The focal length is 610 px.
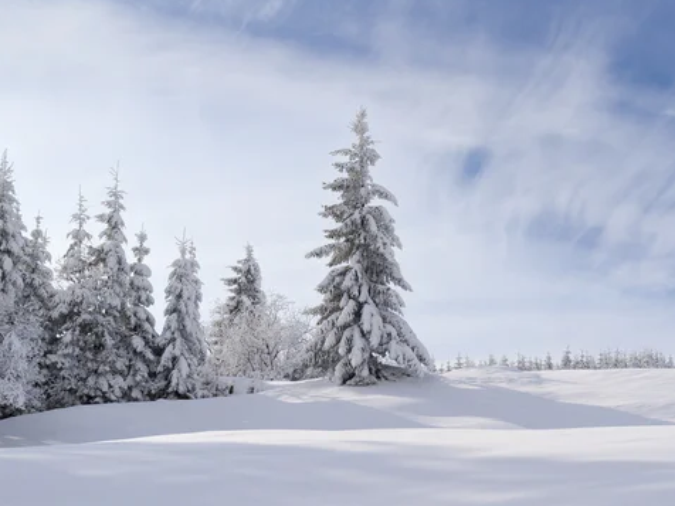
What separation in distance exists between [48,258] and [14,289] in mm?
4267

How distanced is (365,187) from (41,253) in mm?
17164

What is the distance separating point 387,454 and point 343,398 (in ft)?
58.0

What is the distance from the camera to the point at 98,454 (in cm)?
443

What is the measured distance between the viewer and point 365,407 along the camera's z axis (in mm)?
20421

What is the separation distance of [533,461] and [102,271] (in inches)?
1134

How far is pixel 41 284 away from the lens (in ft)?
97.0

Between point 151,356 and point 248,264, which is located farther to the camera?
point 248,264

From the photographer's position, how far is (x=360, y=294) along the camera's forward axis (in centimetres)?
2295

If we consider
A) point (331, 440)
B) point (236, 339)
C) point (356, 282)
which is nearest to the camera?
point (331, 440)

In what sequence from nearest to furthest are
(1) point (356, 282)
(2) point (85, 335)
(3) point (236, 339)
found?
(1) point (356, 282)
(2) point (85, 335)
(3) point (236, 339)

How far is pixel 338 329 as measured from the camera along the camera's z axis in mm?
23016

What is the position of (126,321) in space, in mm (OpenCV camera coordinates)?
(-10359, 3348, 30074)

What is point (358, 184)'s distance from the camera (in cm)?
2404

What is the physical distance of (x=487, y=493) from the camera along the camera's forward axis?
334cm

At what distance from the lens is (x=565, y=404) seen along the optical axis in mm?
19116

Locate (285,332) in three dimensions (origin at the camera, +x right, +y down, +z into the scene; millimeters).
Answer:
(-3344, 5128, 39565)

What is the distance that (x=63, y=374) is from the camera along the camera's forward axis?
28.5 metres

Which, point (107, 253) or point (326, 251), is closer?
point (326, 251)

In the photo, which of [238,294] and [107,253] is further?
[238,294]

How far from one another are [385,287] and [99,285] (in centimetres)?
1464

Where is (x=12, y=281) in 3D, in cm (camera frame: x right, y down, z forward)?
(-1433, 125, 2687)

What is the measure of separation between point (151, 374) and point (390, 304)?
13.8 metres
